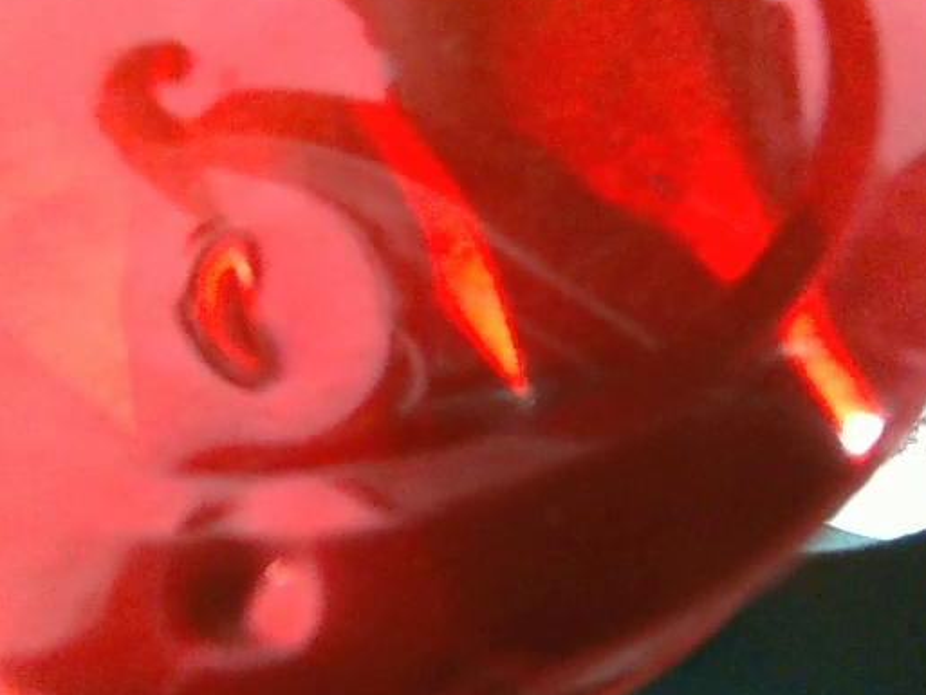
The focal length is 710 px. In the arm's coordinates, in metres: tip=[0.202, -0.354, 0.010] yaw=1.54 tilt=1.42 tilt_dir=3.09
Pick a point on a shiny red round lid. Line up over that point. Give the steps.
Shiny red round lid: pixel (385, 280)
Where the gripper would land: (375, 397)
Error right in the picture ~ 0.002 m
Error up in the picture ~ 0.028 m
Picture right, in the arm's axes = (cos(yaw), sin(yaw)) = (cos(1.54), sin(1.54)) = (0.031, 1.000)
Picture up, in the arm's axes = (-sin(yaw), cos(yaw)) = (-1.000, 0.031)
Move = error right * picture right + error up * picture up = 0.002 * (0.031, 1.000) + 0.028 * (-1.000, 0.031) = (-0.028, 0.003) m
Goal = tip + move = (0.202, -0.354) + (-0.028, 0.003) = (0.174, -0.351) m
Distance to move = sqrt((-0.028)**2 + 0.003**2) = 0.028 m
Lined up before the move (within 0.02 m)? 0.028 >= 0.02, so no
